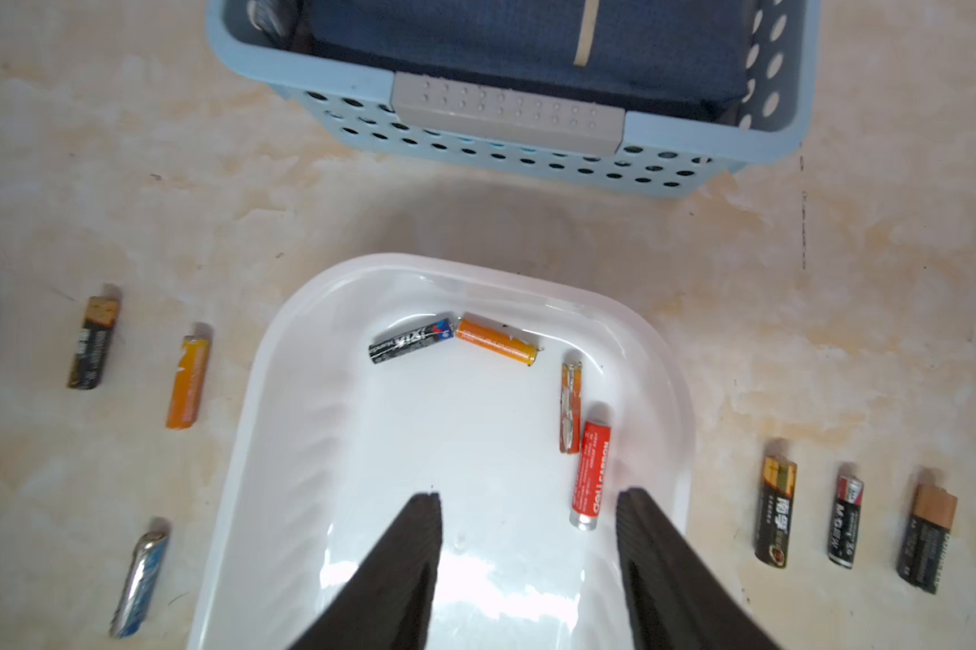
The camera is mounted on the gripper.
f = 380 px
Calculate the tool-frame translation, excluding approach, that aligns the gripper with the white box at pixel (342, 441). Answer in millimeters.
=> To line the gripper up with the white box at pixel (342, 441) in its own frame, it should move 95 millimeters to the left and 57 millimeters down.
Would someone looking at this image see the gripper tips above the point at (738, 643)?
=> Yes.
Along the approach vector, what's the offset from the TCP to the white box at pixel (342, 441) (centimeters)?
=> 8.1 centimeters.
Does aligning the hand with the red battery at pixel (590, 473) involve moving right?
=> Yes
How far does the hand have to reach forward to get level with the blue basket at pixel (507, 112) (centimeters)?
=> About 8.5 centimeters.
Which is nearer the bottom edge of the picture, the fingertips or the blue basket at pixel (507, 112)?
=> The fingertips are closer to the bottom edge than the blue basket at pixel (507, 112).
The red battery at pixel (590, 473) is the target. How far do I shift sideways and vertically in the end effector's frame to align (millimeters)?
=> Move 32 millimeters to the right and 69 millimeters down.
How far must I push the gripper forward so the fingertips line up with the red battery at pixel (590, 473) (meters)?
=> That'd be 0.074 meters.
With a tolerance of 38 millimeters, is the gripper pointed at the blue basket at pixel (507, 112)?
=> No
